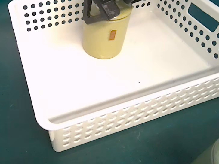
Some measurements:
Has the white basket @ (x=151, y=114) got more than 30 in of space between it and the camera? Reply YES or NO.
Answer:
NO
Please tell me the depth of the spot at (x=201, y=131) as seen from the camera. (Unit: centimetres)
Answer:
32.3 cm
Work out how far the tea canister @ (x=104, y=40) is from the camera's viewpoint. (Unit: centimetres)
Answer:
34.3 cm
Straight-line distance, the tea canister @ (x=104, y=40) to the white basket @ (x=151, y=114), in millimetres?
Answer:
131 mm
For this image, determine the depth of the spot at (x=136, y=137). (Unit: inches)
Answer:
11.7 in
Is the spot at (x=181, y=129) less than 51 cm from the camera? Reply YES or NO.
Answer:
YES
